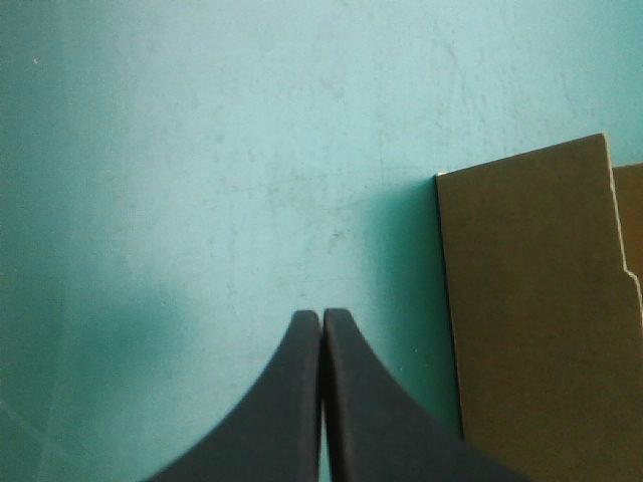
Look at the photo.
(1) How much distance separates the camera from the spot at <408, 263>, in centimetres? Answer in JSON.
Solution: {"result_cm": 28.6}
(2) The spot at <156, 123> is how far from the camera, in centimetres? Answer in JSON.
Solution: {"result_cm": 23.6}
(3) Work out which of the spot at <433, 397> and the spot at <23, 14> is closer to the camera. Answer in JSON.
Solution: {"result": "spot at <23, 14>"}
(4) The spot at <116, 198> — depth, in centimetres? Answer in JSON.
Solution: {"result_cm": 22.4}
(5) The spot at <436, 130> closer than the spot at <565, 271>? Answer in JSON.
Solution: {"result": false}
